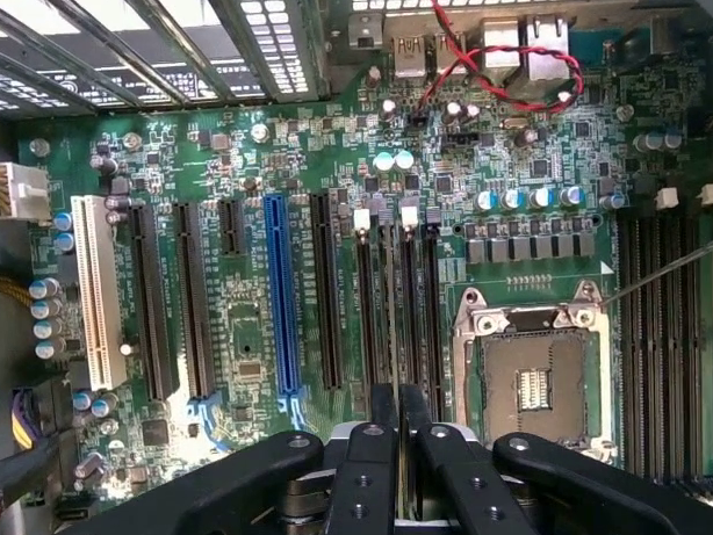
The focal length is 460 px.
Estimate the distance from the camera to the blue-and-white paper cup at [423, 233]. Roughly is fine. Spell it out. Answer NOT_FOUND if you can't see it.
NOT_FOUND
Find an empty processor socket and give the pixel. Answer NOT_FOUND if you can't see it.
[528, 382]
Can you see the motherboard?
yes
